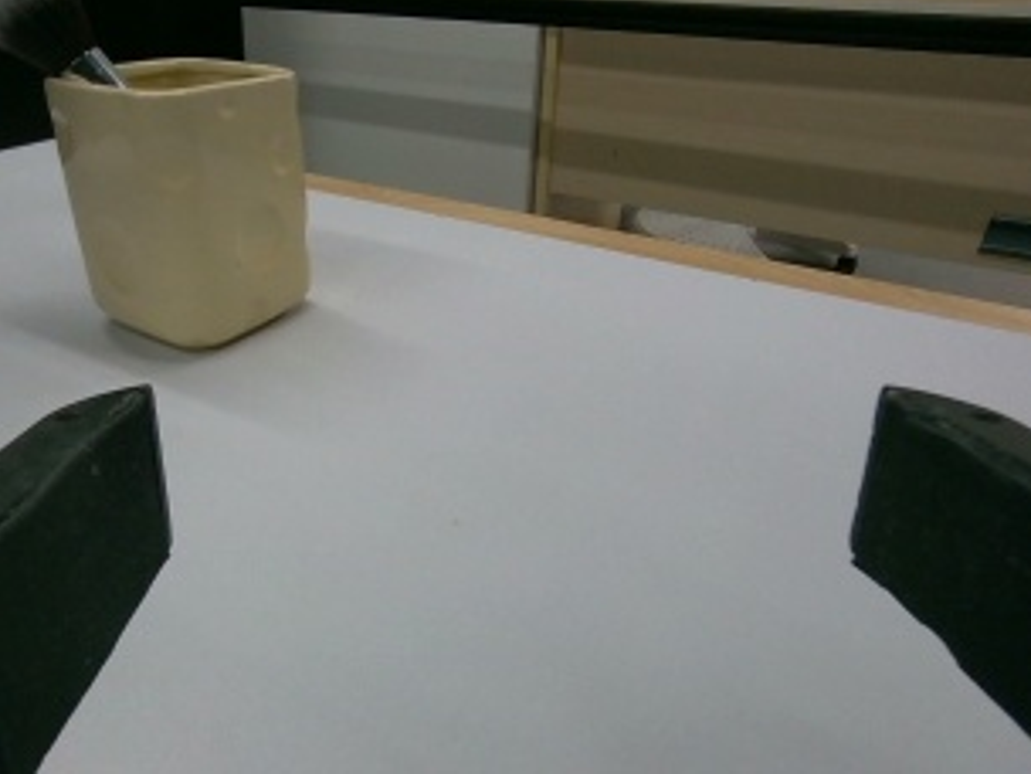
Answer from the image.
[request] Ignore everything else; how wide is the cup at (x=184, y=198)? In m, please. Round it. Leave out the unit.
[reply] 0.10
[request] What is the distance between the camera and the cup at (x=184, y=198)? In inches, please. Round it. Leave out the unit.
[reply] 11
